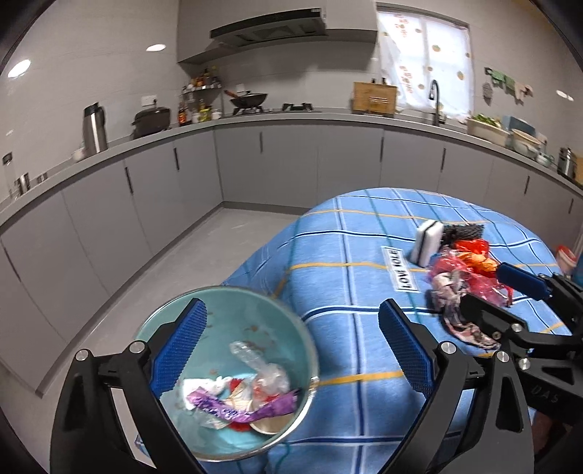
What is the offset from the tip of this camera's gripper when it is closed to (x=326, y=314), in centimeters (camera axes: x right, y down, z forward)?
(3.7, 4.4, 9.2)

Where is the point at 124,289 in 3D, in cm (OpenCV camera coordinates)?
(-95.1, 28.9, 99.6)

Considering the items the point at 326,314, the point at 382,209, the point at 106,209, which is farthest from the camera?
the point at 106,209

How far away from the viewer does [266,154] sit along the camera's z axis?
5.003 feet

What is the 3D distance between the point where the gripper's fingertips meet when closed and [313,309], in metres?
0.12

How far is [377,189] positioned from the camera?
53.1 cm

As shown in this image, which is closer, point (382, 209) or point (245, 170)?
point (382, 209)

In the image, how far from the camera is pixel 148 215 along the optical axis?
3.649 feet

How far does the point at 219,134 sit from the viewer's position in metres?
1.54

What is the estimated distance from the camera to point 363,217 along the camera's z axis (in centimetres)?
39.9

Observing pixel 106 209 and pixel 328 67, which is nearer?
pixel 106 209

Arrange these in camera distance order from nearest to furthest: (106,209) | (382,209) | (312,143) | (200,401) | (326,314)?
(326,314) < (200,401) < (382,209) < (106,209) < (312,143)

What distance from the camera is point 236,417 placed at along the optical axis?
0.23 metres

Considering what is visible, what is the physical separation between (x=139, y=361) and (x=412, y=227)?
1.421ft

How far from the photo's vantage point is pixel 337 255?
307 millimetres

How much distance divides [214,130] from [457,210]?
167.3cm

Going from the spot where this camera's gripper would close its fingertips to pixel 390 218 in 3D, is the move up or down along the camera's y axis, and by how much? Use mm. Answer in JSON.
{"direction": "up", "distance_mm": 74}

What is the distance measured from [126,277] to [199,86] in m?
1.79

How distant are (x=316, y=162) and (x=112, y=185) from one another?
1.25m

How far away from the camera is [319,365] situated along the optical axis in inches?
7.48

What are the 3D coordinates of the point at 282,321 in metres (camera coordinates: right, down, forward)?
(-0.011, 0.099, 0.255)

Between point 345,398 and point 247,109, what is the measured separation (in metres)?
1.93

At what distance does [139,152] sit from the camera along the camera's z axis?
0.95 m

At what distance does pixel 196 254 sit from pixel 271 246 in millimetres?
1100

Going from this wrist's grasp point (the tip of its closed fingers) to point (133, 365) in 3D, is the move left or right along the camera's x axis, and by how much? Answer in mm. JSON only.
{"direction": "left", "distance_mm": 53}

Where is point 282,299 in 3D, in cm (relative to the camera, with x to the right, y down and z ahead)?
(-1.2, 8.0, 29.2)

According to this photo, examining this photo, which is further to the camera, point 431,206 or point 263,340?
point 431,206
